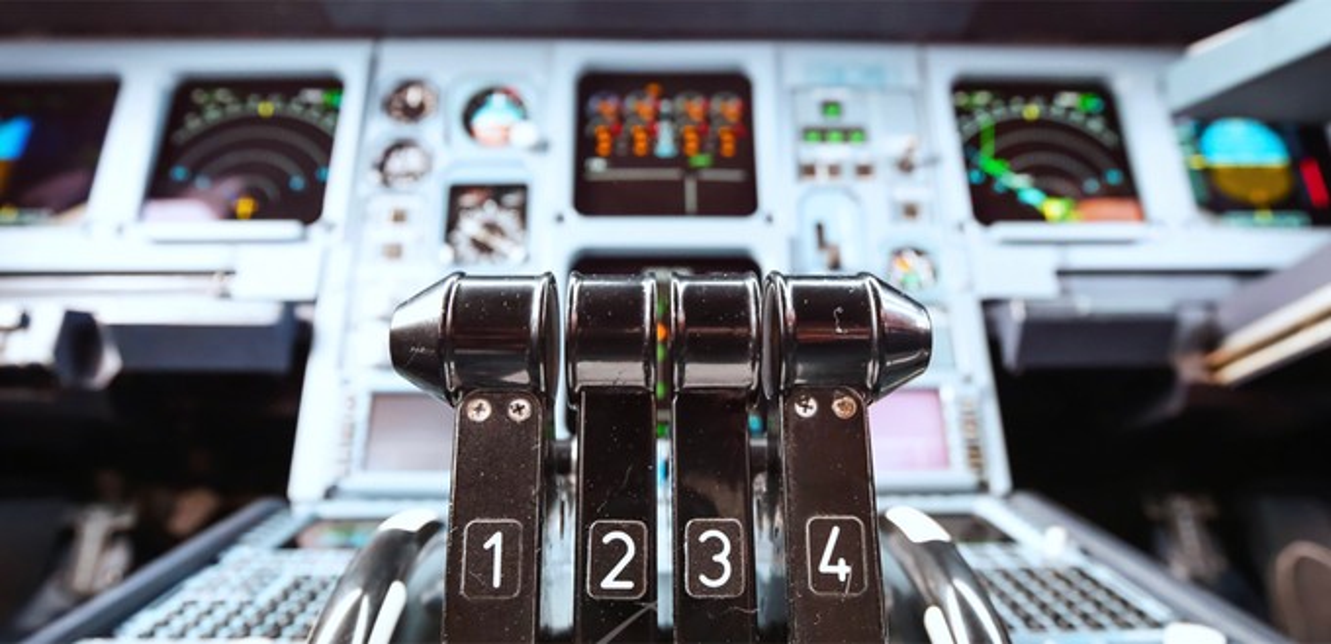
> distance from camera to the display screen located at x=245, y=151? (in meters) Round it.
The display screen located at x=245, y=151 sits about 0.99 m away.
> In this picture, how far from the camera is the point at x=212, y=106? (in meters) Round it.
Close to 1.01 m.
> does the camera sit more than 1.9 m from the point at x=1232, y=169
No.
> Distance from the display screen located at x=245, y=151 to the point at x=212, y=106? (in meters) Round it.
Roughly 0.06 m in a straight line.
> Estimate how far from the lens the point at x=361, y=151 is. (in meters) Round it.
I'd estimate 0.96 m.
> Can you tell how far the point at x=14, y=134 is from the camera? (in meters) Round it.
Roughly 1.01 m.
